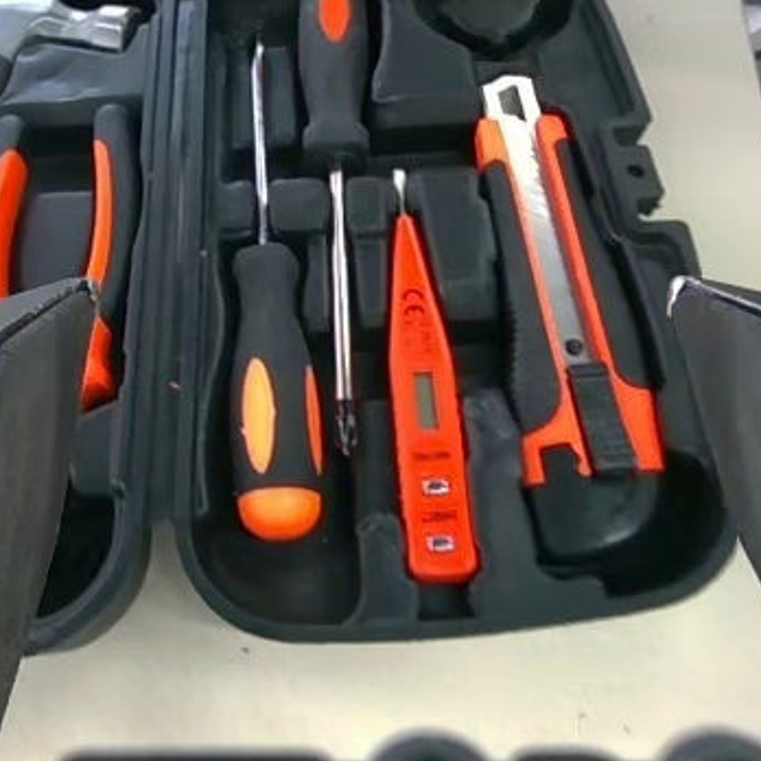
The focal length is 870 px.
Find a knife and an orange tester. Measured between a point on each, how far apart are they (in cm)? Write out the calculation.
Knife: at (565, 331), depth ≈ 23.4 cm
Orange tester: at (423, 436), depth ≈ 21.7 cm
Gap across the image ≈ 4.8 cm
Depth gap = 23.4 − 21.7 = 1.7 cm
Straight-line distance = √(gap across the image² + depth gap²) = √(4.8² + 1.7²) = 5.1 cm
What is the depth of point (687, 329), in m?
0.099
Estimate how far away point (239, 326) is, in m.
0.238
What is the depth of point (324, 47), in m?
0.281
